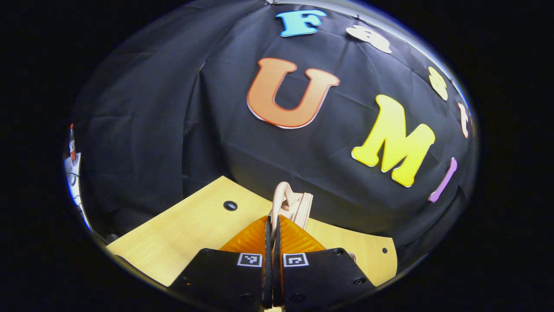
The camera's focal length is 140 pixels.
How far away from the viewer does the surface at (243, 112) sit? 0.469 meters
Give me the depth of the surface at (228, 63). 0.416 meters
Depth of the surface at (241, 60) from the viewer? 0.414 meters
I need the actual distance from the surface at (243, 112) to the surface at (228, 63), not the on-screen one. 0.271 meters
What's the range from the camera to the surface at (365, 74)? 0.332 meters
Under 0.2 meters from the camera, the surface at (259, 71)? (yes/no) no
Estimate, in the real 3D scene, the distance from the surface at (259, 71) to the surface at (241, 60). 0.114 meters
